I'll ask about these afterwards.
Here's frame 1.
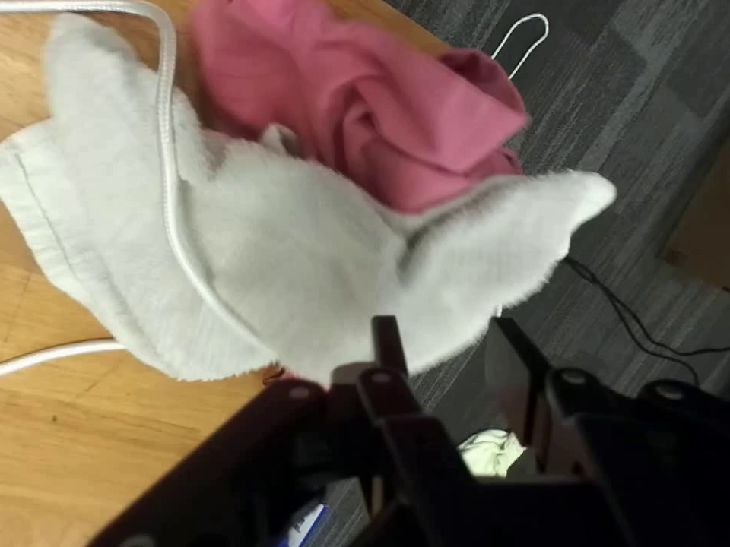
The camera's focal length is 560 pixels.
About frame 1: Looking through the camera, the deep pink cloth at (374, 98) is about 263 millimetres away.
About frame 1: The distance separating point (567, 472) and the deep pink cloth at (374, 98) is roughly 199 millimetres.
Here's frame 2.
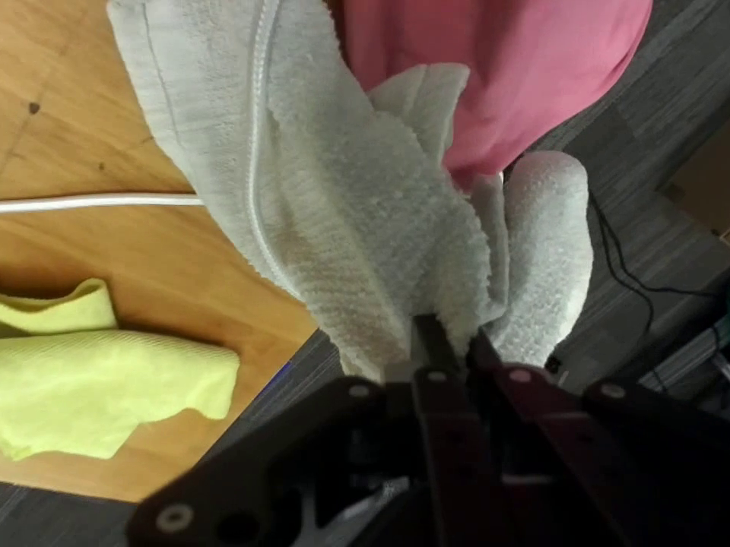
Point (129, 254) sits 340 millimetres from the camera.
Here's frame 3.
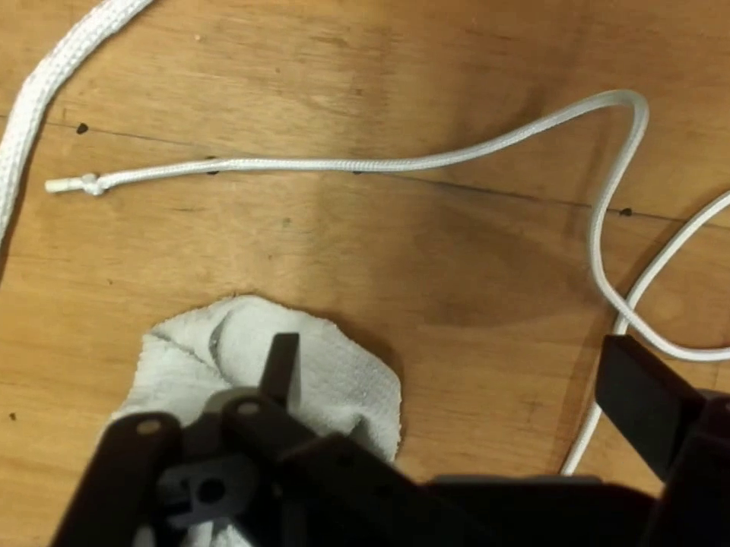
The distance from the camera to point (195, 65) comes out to 287 millimetres.
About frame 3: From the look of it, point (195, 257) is 299 millimetres from the camera.
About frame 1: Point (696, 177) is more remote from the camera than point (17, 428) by 1288 millimetres.
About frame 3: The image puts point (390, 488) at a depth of 85 millimetres.
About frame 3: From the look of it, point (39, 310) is 300 millimetres from the camera.
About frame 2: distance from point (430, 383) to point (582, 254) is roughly 96 millimetres
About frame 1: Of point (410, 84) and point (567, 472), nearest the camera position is point (567, 472).
